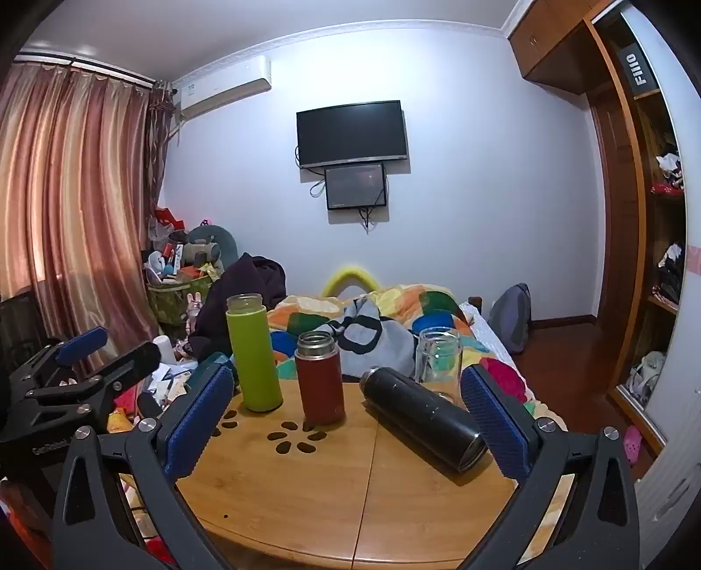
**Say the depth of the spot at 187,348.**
The distance between the lens and the spot at 187,348 is 101.9 cm.

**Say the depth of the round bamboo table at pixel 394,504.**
The distance between the lens and the round bamboo table at pixel 394,504 is 20.8 cm.

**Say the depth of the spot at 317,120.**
The distance between the lens and the spot at 317,120 is 162.2 cm.

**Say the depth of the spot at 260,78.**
The distance between the lens and the spot at 260,78 is 150.9 cm.

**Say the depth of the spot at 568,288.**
The distance between the lens and the spot at 568,288 is 167.6 cm.

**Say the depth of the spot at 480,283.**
The distance between the lens and the spot at 480,283 is 180.4 cm.

